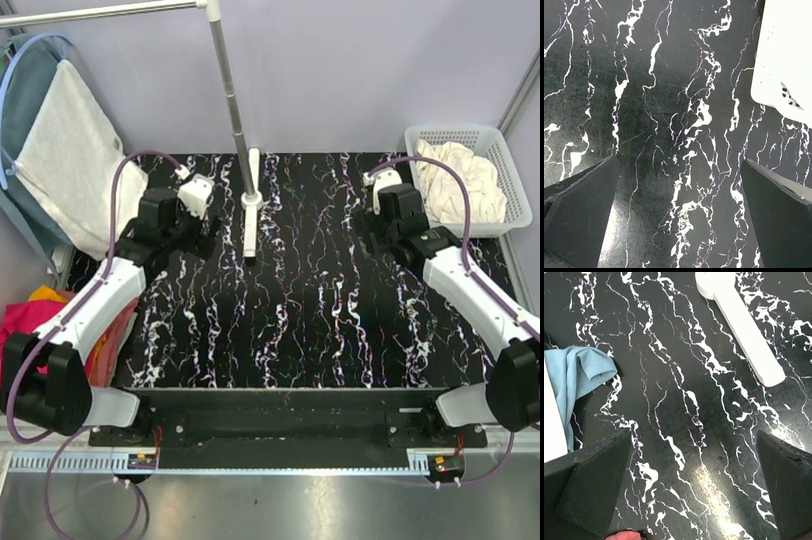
With the gripper as reference, the blue hem near [575, 378] sits to the left.
The remaining forward travel before the fingers are even with the blue hem near [575, 378] is 16.9 cm.
